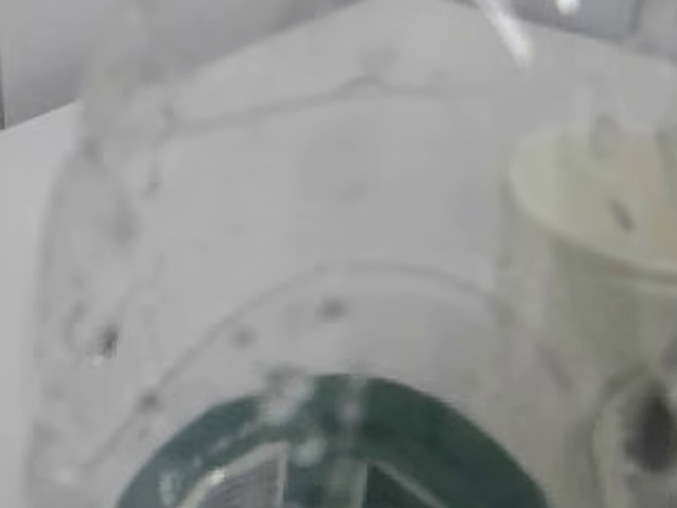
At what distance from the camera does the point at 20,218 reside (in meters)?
0.455

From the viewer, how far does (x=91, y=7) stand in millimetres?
558

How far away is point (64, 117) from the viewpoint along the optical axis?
55.8 cm

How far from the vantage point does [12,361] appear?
36.2 centimetres

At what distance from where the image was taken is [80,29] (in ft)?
1.831
